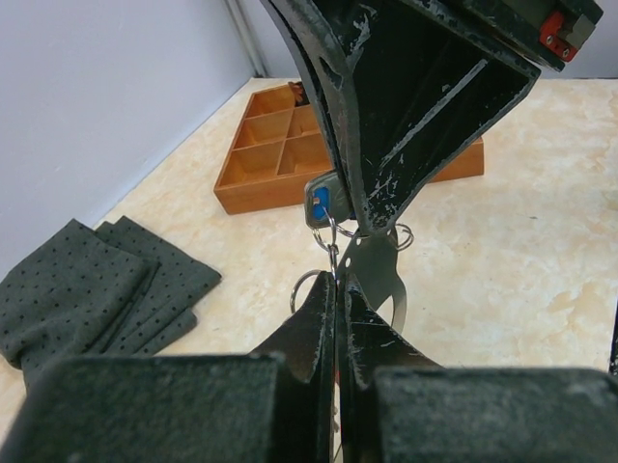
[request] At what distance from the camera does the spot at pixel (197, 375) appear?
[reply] 3.4 cm.
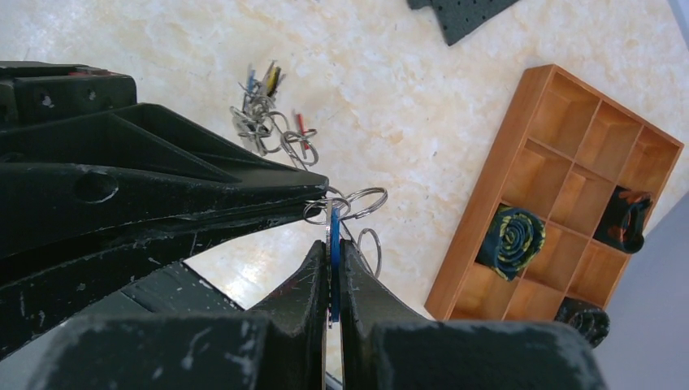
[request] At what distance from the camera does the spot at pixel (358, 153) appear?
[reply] 42.1 cm.
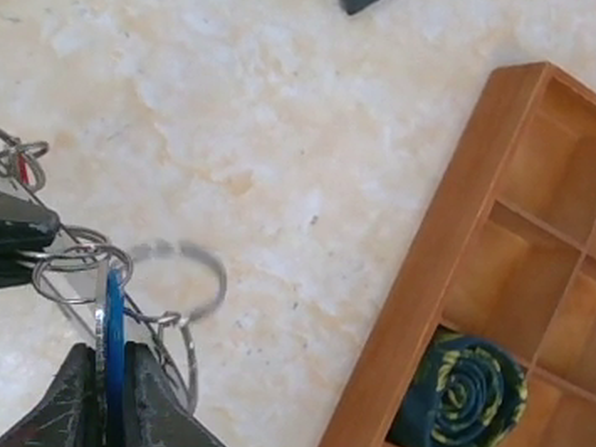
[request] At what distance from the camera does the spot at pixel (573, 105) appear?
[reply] 52.6 cm.
